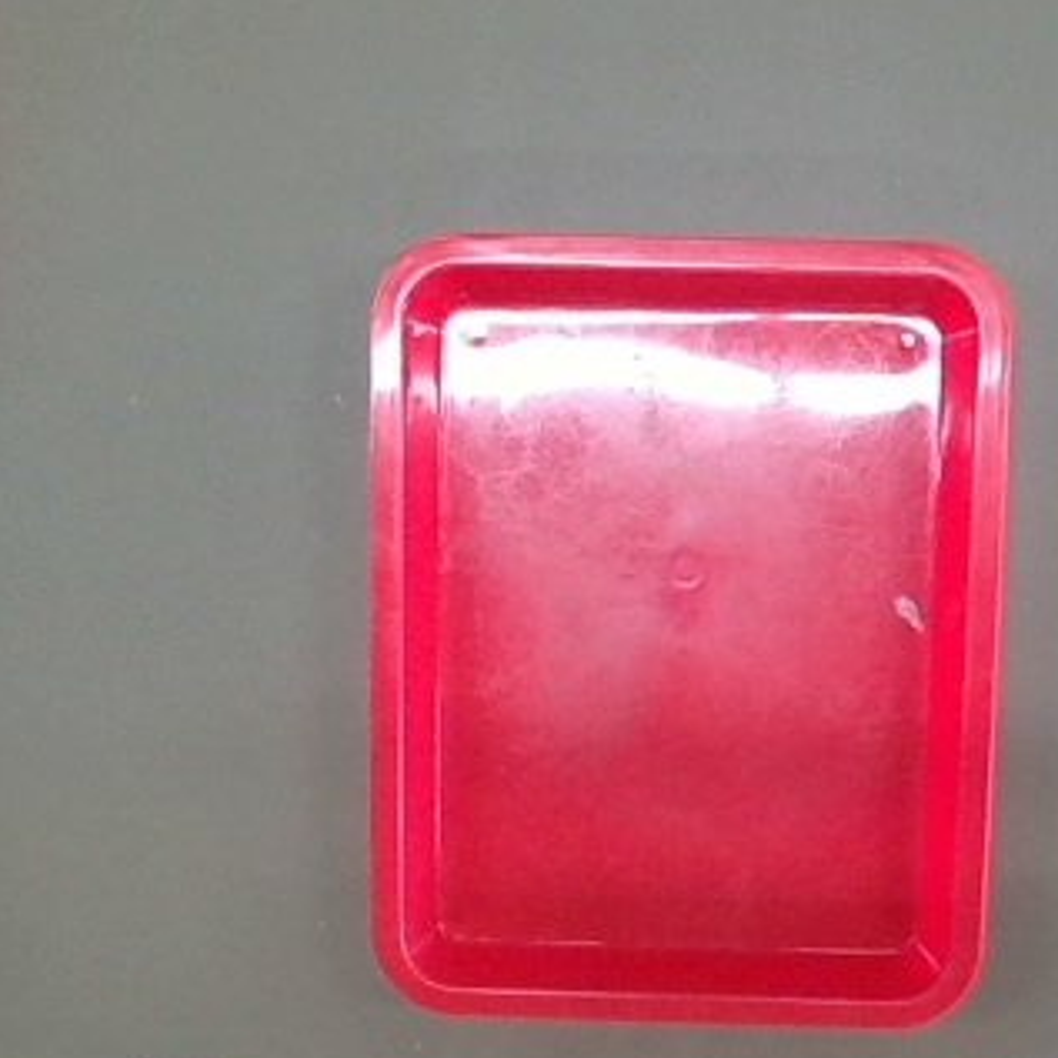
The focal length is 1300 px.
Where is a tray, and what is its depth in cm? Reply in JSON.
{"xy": [692, 475], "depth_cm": 56.7}
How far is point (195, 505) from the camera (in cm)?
57.5
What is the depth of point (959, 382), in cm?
55.0
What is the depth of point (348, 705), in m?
0.58
